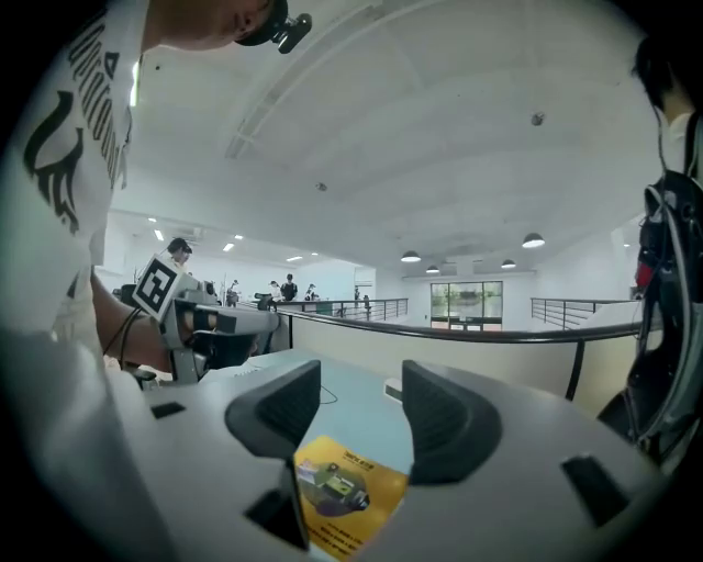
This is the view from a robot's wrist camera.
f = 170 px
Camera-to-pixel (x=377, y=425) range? 0.44 m
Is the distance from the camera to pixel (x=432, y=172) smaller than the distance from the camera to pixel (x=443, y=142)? Nope
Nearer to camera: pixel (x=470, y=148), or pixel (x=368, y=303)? Pixel (x=470, y=148)
